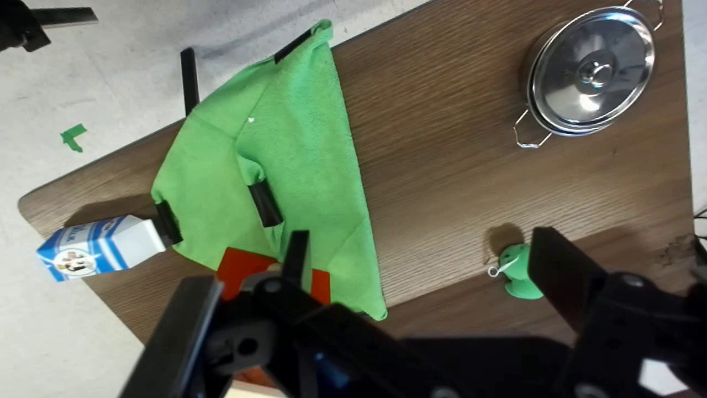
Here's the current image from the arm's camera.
the depth at the spot at (480, 186)?

Maybe 417 mm.

Estimate how far the spot at (480, 186) lies from the spot at (185, 61) in the physical scene.

Approximately 876 mm.

How far is the spot at (185, 61) from me, looking through this camera?

The spot at (185, 61) sits about 1013 mm away.

Compare the depth of the spot at (616, 351) and the spot at (83, 312). Which is farther?

the spot at (83, 312)

Given the spot at (353, 67) and the spot at (304, 316), return the one closer to the camera.

the spot at (304, 316)

